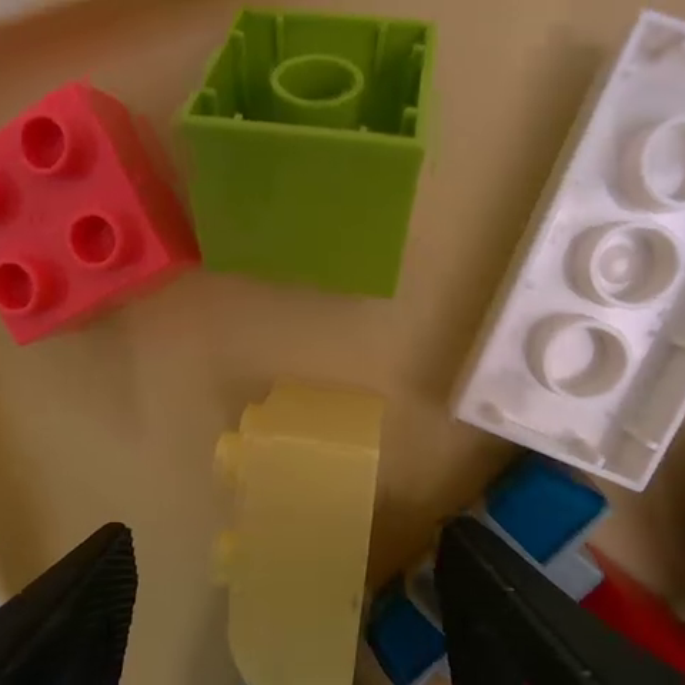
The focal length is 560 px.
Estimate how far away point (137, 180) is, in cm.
9.0
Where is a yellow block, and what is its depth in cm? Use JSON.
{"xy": [298, 463], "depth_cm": 8.1}
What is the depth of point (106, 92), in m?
0.102
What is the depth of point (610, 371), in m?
0.086
